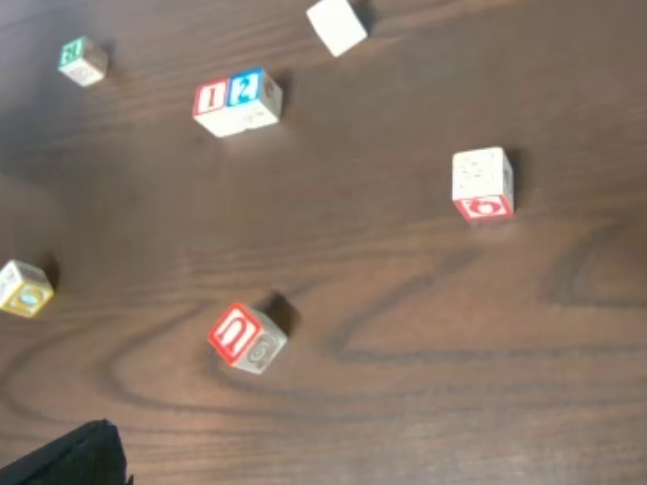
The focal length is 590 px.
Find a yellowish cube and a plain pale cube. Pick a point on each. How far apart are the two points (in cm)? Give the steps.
Yellowish cube: pixel (18, 287), depth ≈ 45.6 cm
Plain pale cube: pixel (339, 27), depth ≈ 43.8 cm
Offset in the image plane ≈ 32.1 cm
Depth offset = 45.6 - 43.8 = 1.8 cm
Straight-line distance = √(offset in the image plane² + depth offset²) = √(32.1² + 1.8²) = 32.2 cm
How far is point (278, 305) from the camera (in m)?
0.390
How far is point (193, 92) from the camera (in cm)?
50.1
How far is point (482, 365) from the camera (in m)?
0.323
